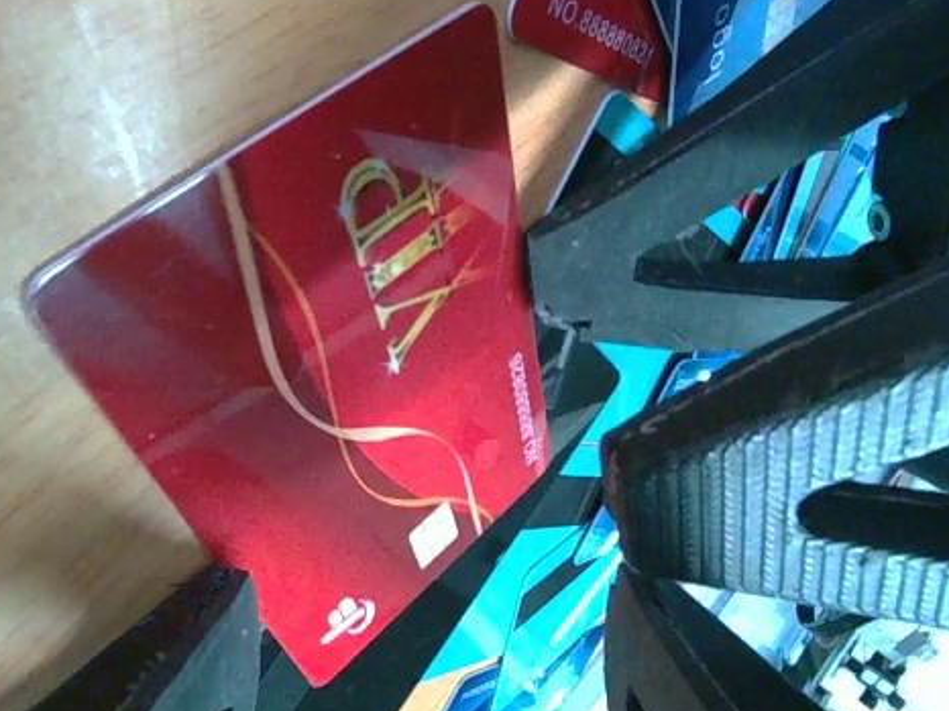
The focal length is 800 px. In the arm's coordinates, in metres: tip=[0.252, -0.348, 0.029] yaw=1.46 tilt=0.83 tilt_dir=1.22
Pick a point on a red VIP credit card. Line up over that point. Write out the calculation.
Red VIP credit card: at (314, 375)
Spot straight below the gripper: (335, 526)
Offset right in the image ~ -0.001 m
Offset up in the image ~ 0.026 m
Image right, in the arm's axes = (cos(yaw), sin(yaw)) = (cos(1.46), sin(1.46)) = (0.111, 0.994)
Image up, in the arm's axes = (-sin(yaw), cos(yaw)) = (-0.994, 0.111)
Move = offset right * image right + offset up * image up = -0.001 * (0.111, 0.994) + 0.026 * (-0.994, 0.111) = (-0.026, 0.002) m
New position = tip + move = (0.252, -0.348) + (-0.026, 0.002) = (0.226, -0.346) m
Length of the move = sqrt((-0.026)**2 + 0.002**2) = 0.026 m
Lined up already (within 0.02 m)? 0.026 >= 0.02, so no
